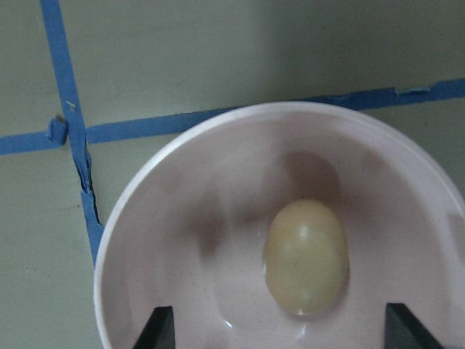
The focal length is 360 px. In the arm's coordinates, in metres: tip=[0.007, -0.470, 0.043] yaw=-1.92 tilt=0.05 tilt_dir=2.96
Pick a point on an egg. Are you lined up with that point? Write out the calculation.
Egg: at (307, 258)
Spot straight below the gripper: (274, 300)
Error right in the image: about 0.015 m
Error up in the image: about 0.023 m
Image right, in the arm's axes = (cos(yaw), sin(yaw)) = (cos(-1.92), sin(-1.92)) = (-0.342, -0.940)
Image up, in the arm's axes = (-sin(yaw), cos(yaw)) = (0.940, -0.342)
Move = error right * image right + error up * image up = 0.015 * (-0.342, -0.940) + 0.023 * (0.940, -0.342) = (0.016, -0.022) m
New position = tip + move = (0.007, -0.470) + (0.016, -0.022) = (0.023, -0.492) m
Length of the move = sqrt(0.016^2 + (-0.022)^2) = 0.027 m
Lined up (within 0.02 m)? 0.027 >= 0.02, so no
